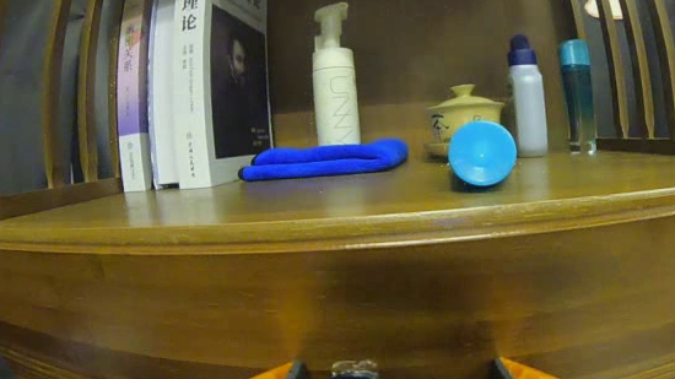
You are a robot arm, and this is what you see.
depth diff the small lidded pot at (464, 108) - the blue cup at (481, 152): 17.9 cm.
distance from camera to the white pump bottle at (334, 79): 38.9 cm.
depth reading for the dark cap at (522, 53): 34.2 cm.
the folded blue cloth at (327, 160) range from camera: 35.2 cm.
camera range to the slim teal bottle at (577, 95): 35.7 cm.
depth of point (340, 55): 38.9 cm.
